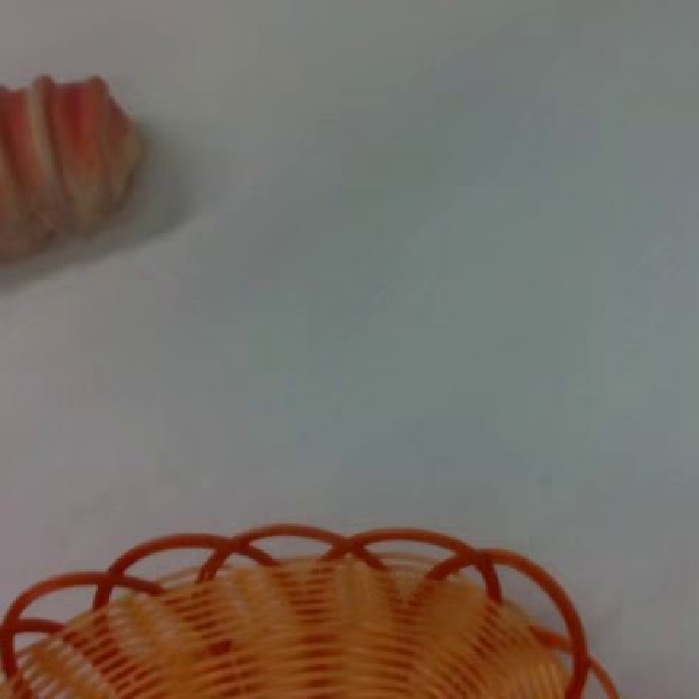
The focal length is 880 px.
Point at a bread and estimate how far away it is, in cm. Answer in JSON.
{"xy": [42, 144], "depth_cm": 31.1}
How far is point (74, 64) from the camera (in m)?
0.378
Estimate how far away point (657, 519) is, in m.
0.275
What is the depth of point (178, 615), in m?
0.252
